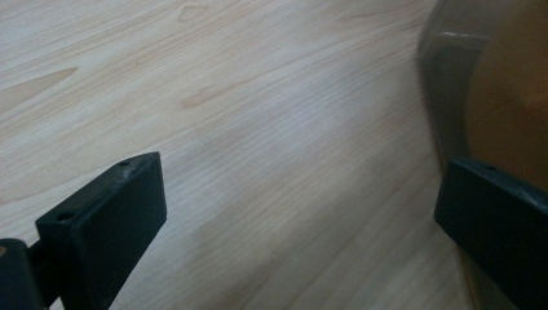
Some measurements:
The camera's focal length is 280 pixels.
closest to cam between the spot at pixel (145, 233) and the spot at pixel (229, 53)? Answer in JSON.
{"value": "spot at pixel (145, 233)"}
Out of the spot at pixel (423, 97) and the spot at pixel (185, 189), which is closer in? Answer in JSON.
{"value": "spot at pixel (185, 189)"}
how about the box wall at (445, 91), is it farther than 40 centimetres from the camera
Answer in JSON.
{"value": false}
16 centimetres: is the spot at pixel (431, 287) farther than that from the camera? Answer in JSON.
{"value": false}
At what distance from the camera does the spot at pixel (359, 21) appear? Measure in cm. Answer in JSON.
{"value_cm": 18.3}
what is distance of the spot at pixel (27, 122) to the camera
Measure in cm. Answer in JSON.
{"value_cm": 13.7}
